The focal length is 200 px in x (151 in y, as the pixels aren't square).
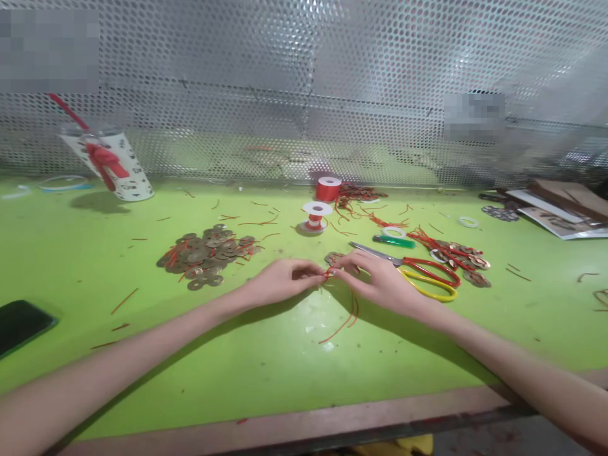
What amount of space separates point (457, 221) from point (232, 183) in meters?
0.640

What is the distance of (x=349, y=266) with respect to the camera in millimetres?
299

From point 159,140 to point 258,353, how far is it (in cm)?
75.4

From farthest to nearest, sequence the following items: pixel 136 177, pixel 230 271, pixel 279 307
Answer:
pixel 136 177
pixel 230 271
pixel 279 307

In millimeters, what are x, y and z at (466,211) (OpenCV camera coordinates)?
(487, -67, 574)

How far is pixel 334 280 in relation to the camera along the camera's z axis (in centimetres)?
33.1

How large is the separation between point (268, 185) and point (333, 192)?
19.8cm

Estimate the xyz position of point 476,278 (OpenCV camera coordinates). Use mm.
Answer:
(315, 123, 351)

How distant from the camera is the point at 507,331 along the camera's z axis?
27.3cm

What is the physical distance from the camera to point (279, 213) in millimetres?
479

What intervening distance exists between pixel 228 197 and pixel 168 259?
0.836 feet

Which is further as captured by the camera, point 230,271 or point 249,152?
point 249,152

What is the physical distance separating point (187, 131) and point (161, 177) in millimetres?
190

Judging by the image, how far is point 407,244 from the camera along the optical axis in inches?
16.39

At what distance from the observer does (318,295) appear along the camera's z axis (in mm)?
301

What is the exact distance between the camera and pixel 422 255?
390 mm

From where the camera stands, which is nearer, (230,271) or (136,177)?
(230,271)

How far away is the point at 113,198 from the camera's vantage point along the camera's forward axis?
0.466 meters

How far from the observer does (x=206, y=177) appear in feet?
1.947

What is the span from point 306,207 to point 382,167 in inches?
22.73

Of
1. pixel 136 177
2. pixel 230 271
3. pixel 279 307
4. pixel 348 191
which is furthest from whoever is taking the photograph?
pixel 348 191

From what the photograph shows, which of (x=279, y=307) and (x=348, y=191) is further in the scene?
(x=348, y=191)

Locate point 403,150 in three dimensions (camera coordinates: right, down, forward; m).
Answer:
(0.438, -0.449, 0.852)
